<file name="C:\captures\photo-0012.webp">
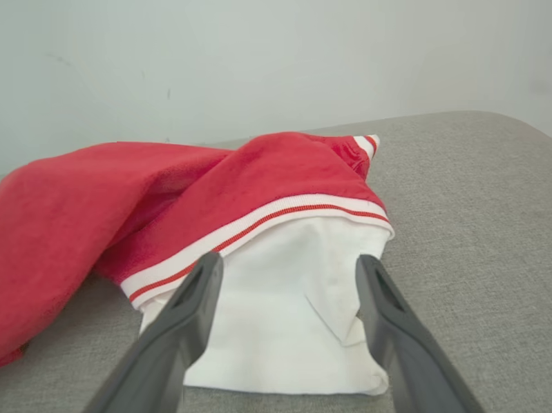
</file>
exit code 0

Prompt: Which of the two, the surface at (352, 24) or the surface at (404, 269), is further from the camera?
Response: the surface at (352, 24)

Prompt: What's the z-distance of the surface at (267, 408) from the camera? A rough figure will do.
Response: 15 cm

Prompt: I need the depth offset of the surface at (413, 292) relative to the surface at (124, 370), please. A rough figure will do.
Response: 12 cm

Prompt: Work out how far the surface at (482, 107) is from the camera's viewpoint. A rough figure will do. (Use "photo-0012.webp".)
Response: 67 cm

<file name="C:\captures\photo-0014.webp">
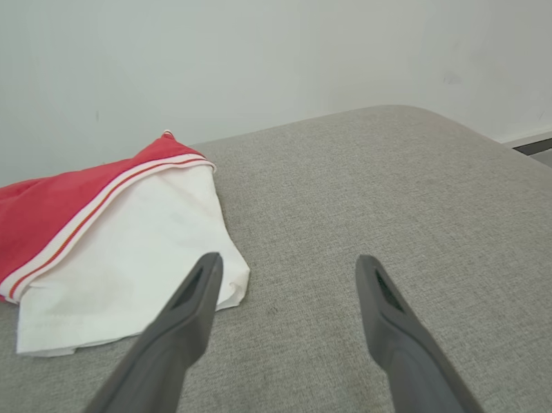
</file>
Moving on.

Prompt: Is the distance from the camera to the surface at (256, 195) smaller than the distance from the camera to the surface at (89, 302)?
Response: no

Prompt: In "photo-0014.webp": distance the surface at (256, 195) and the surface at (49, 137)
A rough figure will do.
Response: 51 cm

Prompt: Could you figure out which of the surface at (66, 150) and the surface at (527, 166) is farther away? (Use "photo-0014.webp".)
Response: the surface at (66, 150)

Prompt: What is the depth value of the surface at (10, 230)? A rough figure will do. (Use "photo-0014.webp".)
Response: 21 cm

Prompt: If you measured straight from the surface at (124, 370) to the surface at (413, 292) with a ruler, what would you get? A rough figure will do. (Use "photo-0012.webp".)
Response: 17 cm

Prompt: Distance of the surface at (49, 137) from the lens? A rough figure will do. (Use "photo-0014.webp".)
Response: 60 cm

